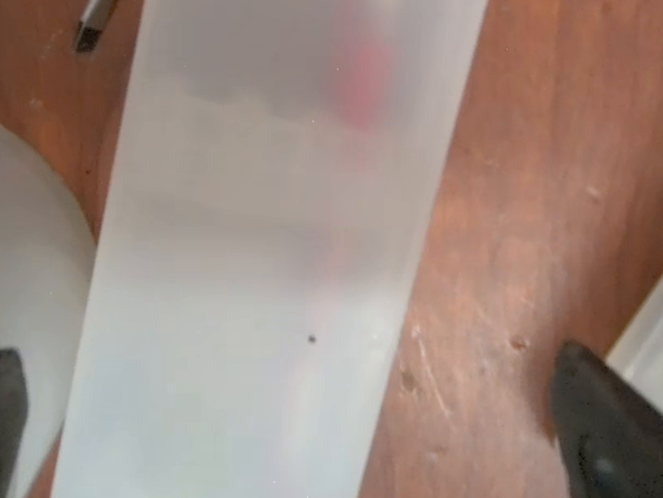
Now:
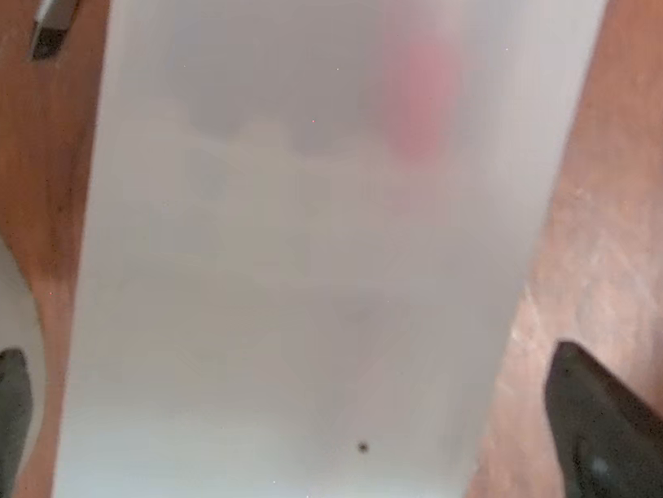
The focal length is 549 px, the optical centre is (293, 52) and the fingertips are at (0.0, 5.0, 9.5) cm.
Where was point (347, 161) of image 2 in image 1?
[307, 127]
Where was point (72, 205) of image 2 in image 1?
[98, 168]
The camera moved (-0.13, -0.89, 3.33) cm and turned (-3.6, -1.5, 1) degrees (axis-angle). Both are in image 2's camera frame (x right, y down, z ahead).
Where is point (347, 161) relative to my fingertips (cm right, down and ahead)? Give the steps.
In image 1: (307, 127)
Lens distortion: small
Without the rotation = (307, 127) rotated by (3.6, 1.5, -1) degrees = (322, 92)
Shift in y = 92 − 161 = -69 px
Pixels from centre = 92 − 52 = 40 px
Depth = (focal length × move down − pixels from centre × move ahead) / shift = (549 × (-0.89) − 40 × 3.33) / (-69) = (-488.61 − 133.2) / (-69) = -621.81 / (-69) = 9.0 cm
Right of the camera = (x − centre x) × depth / focal length = (347 − 293) × 9.0 / 549 = 0.9 cm
Down from the camera = (y − centre y) × depth / focal length = (161 − 52) × 9.0 / 549 = 1.8 cm
Offset = (right, down, depth) − fingertips = (0.9, 1.8, 9.0) − (0.0, 5.0, 9.5) = (0.9, -3.2, -0.5) cm
Between the fingers? no
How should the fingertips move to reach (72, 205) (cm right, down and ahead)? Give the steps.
In image 1: (98, 168)
Lens distortion: small
Without the rotation = (98, 168) rotated by (3.6, 1.5, -1) degrees = (118, 135)
Shift in y = 135 − 205 = -70 px
Pixels from centre = 135 − 52 = 83 px
Depth = (focal length × move down − pixels from centre × move ahead) / shift = (549 × (-0.89) − 83 × 3.33) / (-70) = (-488.61 − 276.39) / (-70) = -765 / (-70) = 10.9 cm
Right of the camera ≈ -4.4 cm
Down from the camera ≈ 2.8 cm
Offset = (right, down, depth) − fingertips = (-4.4, 2.8, 10.9) − (0.0, 5.0, 9.5) = (-4.4, -2.2, 1.4) cm
Between the fingers? no
